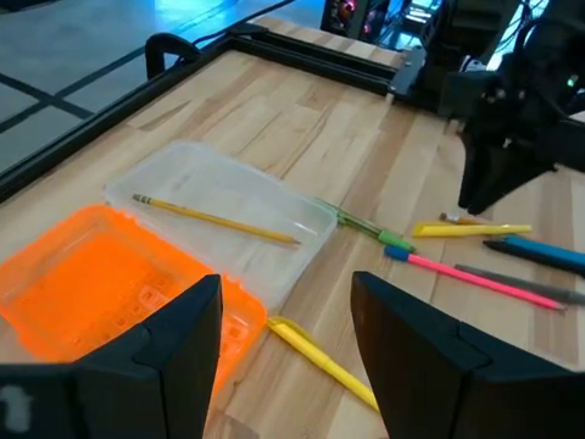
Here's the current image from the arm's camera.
[request] The yellow pencil at (177, 209), left of the hand or right of it?
[reply] left
[request] Gripper needs to go left or right to reach the pink pencil at (394, 251)?
[reply] right
[request] Should the TCP slide left or right to align with the grey pen at (562, 294)?
[reply] right
[request] Find the distance between the grey pen at (562, 294) and the camera. (in centimetres)
[reply] 39.8
[request] Check whether the yellow pen at (283, 327) sits less than 40 cm away from the jaw tips. Return a boolean.
[reply] true
